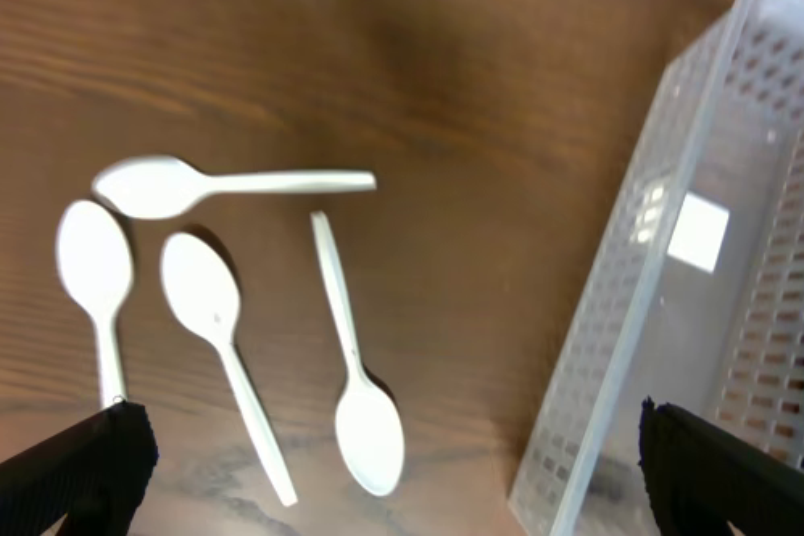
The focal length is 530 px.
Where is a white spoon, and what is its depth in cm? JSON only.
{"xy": [152, 187], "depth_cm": 31.6}
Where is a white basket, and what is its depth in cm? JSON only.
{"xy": [743, 340], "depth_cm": 34.2}
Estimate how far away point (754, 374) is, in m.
0.327
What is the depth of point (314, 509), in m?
0.306
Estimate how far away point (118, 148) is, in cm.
32.0
